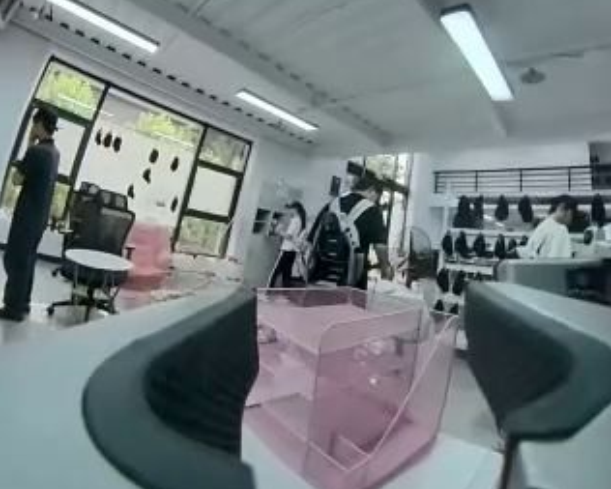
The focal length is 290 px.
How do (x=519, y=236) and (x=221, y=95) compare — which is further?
(x=221, y=95)

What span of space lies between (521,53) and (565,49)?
0.388m

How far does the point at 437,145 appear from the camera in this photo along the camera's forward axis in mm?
3811

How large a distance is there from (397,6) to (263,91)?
2503mm

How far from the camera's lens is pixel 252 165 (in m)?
5.180

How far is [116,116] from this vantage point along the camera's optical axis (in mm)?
3817

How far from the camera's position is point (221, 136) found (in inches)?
194.33

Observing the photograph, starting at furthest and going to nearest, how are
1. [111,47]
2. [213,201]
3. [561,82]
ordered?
[213,201], [111,47], [561,82]

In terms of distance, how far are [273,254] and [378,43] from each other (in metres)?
3.771

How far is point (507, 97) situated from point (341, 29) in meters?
1.591

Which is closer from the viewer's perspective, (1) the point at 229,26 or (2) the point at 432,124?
(1) the point at 229,26

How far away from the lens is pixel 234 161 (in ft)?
17.113

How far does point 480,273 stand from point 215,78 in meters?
4.132

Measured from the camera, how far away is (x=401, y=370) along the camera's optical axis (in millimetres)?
570

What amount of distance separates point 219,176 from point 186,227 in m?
1.026

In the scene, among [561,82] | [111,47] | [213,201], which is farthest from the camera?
[213,201]

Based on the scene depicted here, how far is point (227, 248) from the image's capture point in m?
5.411

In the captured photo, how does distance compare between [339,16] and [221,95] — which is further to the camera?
[221,95]

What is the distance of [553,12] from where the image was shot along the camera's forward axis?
1.089 m

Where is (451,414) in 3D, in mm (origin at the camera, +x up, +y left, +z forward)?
(-1344, -1006, 2005)

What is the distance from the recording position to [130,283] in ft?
9.729

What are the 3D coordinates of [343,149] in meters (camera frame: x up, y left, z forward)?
(1.696, -0.657, 5.042)

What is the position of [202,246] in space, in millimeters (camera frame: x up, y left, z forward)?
(-78, 1774, 5142)
